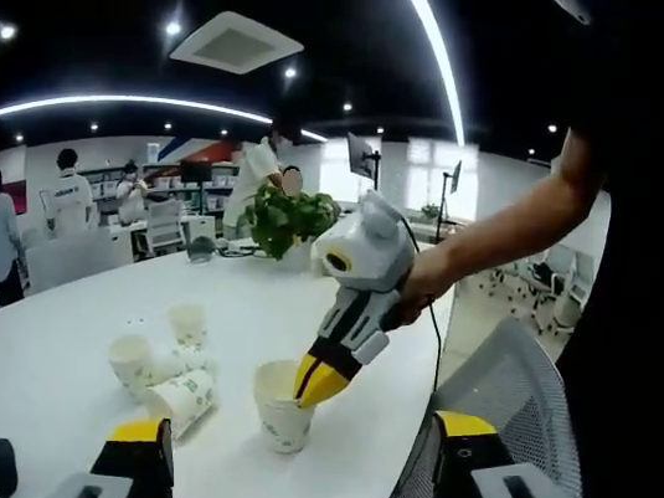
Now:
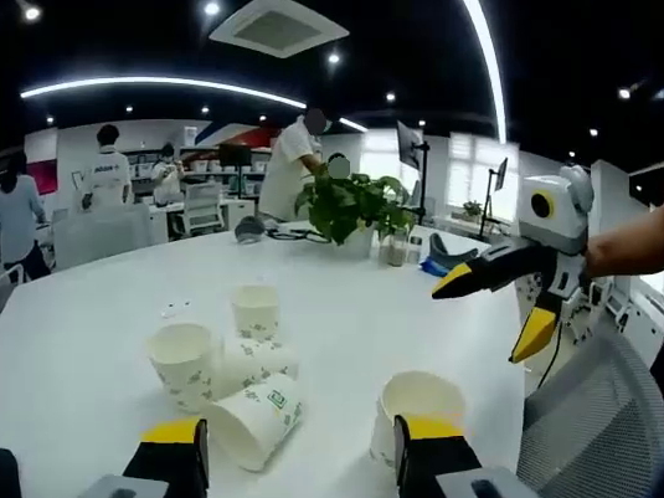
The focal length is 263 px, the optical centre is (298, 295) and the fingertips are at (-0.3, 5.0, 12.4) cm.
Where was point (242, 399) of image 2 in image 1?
[167, 386]
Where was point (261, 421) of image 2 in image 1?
[180, 401]
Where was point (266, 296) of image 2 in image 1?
[195, 312]
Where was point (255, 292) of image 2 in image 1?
[188, 310]
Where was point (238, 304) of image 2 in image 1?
[175, 320]
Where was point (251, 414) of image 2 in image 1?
[173, 396]
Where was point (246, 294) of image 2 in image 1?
[181, 312]
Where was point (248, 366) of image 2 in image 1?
[177, 365]
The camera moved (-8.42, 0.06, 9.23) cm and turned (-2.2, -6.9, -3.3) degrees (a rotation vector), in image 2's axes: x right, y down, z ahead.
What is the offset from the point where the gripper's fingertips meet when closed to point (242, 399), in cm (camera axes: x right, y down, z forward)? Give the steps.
In image 1: (167, 386)
Lens distortion: too large to triangulate
Estimated depth ≈ 20.7 cm
Right of the camera ≈ -4.8 cm
Down from the camera ≈ 8.8 cm
From the fingertips = (right, down, depth) - fingertips = (-4.8, 8.8, 20.7) - (-0.3, 5.0, 12.4) = (-4.5, 3.8, 8.3) cm
Between the fingers? no
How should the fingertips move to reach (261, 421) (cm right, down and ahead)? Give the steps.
In image 1: (180, 401)
Lens distortion: too large to triangulate
Estimated depth ≈ 19.4 cm
Right of the camera ≈ -3.0 cm
Down from the camera ≈ 10.2 cm
From the fingertips = (right, down, depth) - fingertips = (-3.0, 10.2, 19.4) - (-0.3, 5.0, 12.4) = (-2.7, 5.2, 7.0) cm
Between the fingers? no
